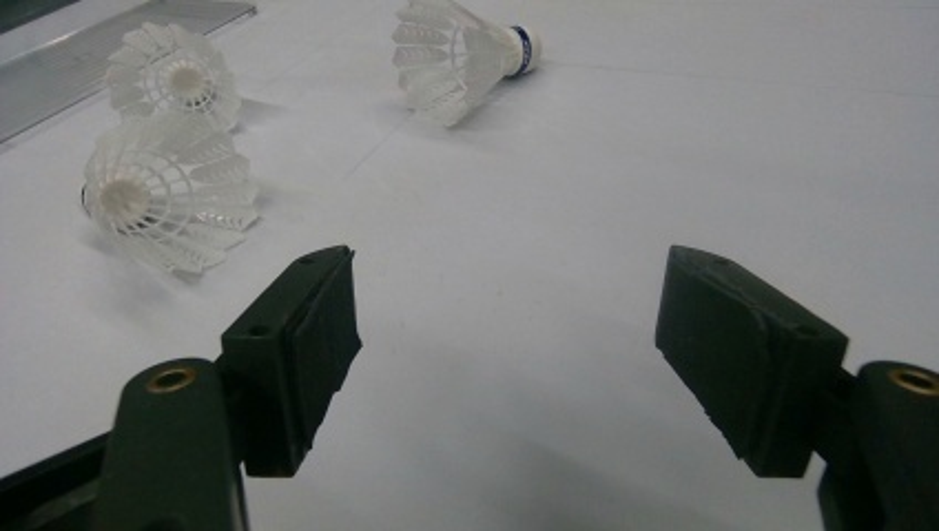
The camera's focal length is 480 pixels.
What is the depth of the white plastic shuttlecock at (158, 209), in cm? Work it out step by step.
True size ≈ 6.0 cm
Opposite edges: (131, 255), (208, 126)
Size in pixels = √((208 − 131)² + (255 − 126)²) = 150 px
Depth = focal length × true size ÷ size in pixels = 480 × 6.0 ÷ 150 = 19.2 cm
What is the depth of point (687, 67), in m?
0.265
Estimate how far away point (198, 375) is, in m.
0.068
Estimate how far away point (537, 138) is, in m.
0.234
